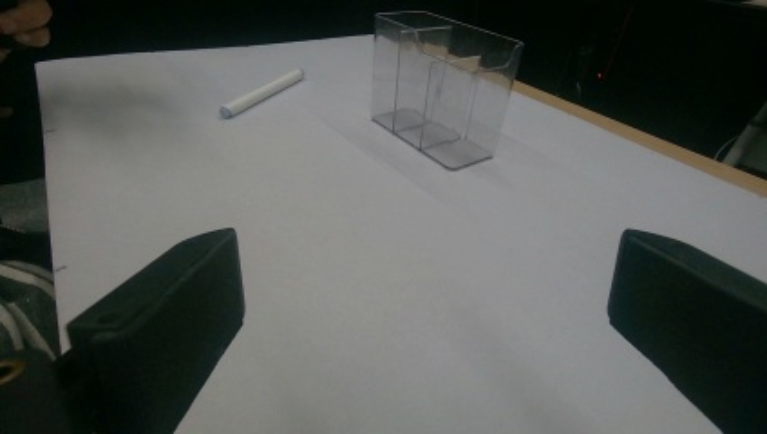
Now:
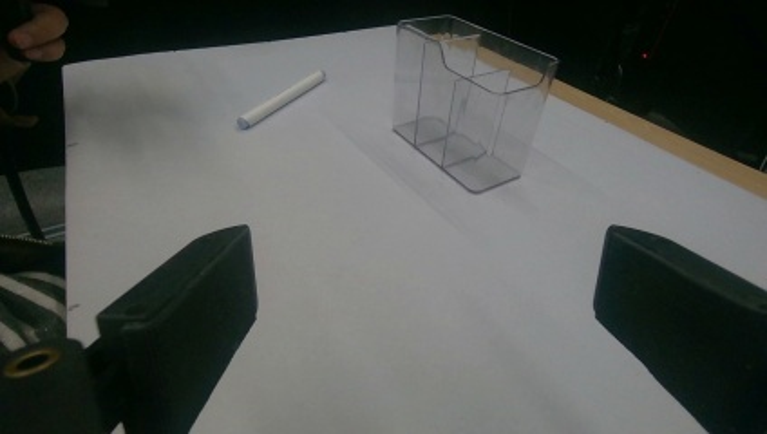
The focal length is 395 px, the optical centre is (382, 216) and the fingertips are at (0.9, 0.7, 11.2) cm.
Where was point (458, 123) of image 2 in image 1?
[433, 111]
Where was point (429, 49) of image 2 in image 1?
[404, 37]
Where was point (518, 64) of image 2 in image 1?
[486, 51]
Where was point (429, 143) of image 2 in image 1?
[407, 130]
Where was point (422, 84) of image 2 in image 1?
[399, 72]
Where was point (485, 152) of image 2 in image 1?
[459, 137]
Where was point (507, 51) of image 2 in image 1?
[476, 40]
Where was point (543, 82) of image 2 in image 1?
[510, 64]
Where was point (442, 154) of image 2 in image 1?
[419, 138]
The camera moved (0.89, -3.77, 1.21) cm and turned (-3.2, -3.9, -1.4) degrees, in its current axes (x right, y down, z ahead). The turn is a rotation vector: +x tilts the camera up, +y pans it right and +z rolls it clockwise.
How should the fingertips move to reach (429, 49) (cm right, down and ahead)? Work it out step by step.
In image 1: (404, 37)
Lens distortion: small
With the camera's turn undone = (404, 37) rotated by (3.2, 3.9, 1.4) degrees = (437, 9)
Shift in y = 9 - 49 = -40 px
Pixels from centre = 9 - 216 = -207 px
Depth = (focal length * move down - pixels from centre * move ahead) / shift = (395 * (-3.77) - (-207) * 1.21) / (-40) = (-1489.15 - (-250.47)) / (-40) = -1238.68 / (-40) = 31.0 cm
Right of the camera = (x - centre x) * depth / focal length = (429 - 382) * 31.0 / 395 = 3.7 cm
Down from the camera = (y - centre y) * depth / focal length = (49 - 216) * 31.0 / 395 = -13.1 cm
From the fingertips = (right, down, depth) - fingertips = (3.7, -13.1, 31.0) - (0.9, 0.7, 11.2) = (2.8, -13.8, 19.8) cm
Between the fingers? no
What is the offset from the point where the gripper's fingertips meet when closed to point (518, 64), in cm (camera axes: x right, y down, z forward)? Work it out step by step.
In image 1: (486, 51)
Lens distortion: small
With the camera's turn undone = (486, 51) rotated by (3.2, 3.9, 1.4) degrees = (523, 24)
Shift in y = 24 - 64 = -40 px
Pixels from centre = 24 - 216 = -192 px
Depth = (focal length * move down - pixels from centre * move ahead) / shift = (395 * (-3.77) - (-192) * 1.21) / (-40) = (-1489.15 - (-232.32)) / (-40) = -1256.83 / (-40) = 31.4 cm
Right of the camera ~ 10.9 cm
Down from the camera ~ -12.3 cm
From the fingertips = (right, down, depth) - fingertips = (10.9, -12.3, 31.4) - (0.9, 0.7, 11.2) = (10.0, -13.0, 20.2) cm
Between the fingers? no
